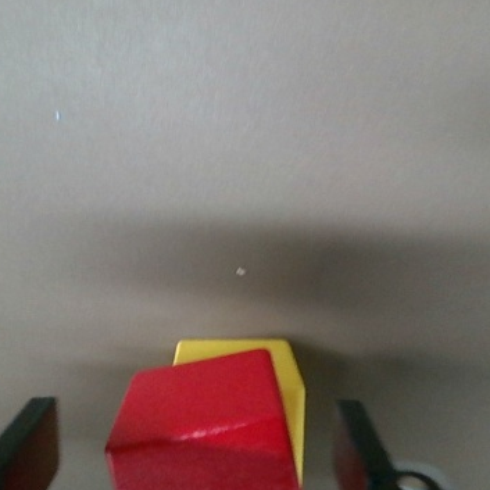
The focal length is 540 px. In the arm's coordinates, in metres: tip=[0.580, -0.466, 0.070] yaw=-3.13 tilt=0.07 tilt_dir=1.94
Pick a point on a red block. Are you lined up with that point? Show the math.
Red block: pixel (200, 457)
Spot straight below the gripper: (196, 417)
Offset right in the picture ≈ 0.001 m
Offset up in the picture ≈ -0.006 m
Picture right, in the arm's axes = (cos(yaw), sin(yaw)) = (cos(-3.13), sin(-3.13)) = (-1.000, -0.012)
Picture up, in the arm's axes = (-sin(yaw), cos(yaw)) = (0.012, -1.000)
Move = offset right * picture right + offset up * picture up = 0.001 * (-1.000, -0.012) + (-0.006) * (0.012, -1.000) = (-0.001, 0.006) m
Target = tip + move = (0.580, -0.466) + (-0.001, 0.006) = (0.579, -0.460) m
Distance to move = sqrt((-0.001)^2 + 0.006^2) = 0.006 m
Lined up (within 0.02 m)? 0.006 < 0.02, so yes
